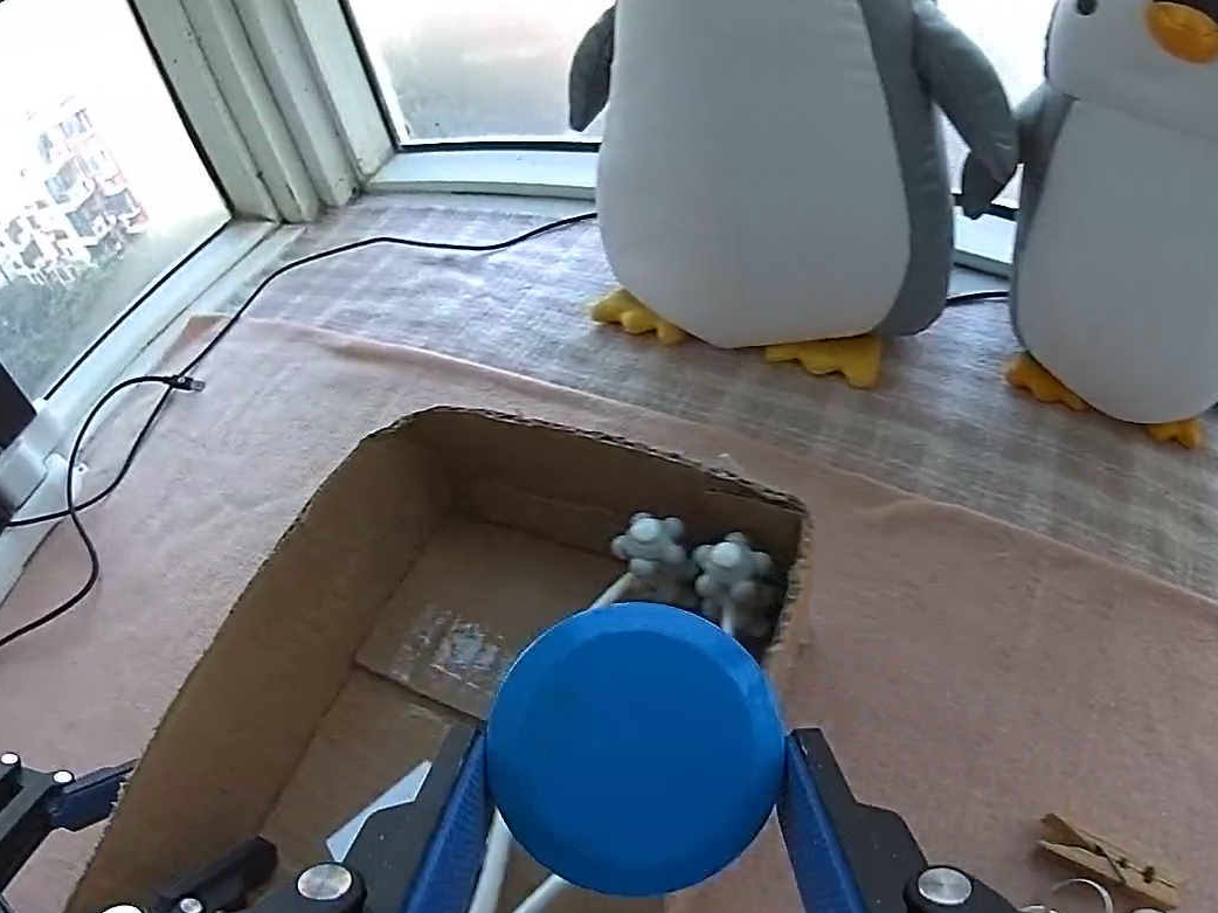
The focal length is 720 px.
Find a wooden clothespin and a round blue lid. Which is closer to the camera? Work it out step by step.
Wooden clothespin: pixel (1080, 848), depth ≈ 18.2 cm
Round blue lid: pixel (638, 731), depth ≈ 11.0 cm
Comparison: 11.0 < 18.2
Closer to the camera: round blue lid
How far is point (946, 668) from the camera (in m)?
0.236
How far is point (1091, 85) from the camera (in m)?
0.186
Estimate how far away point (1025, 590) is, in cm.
24.6
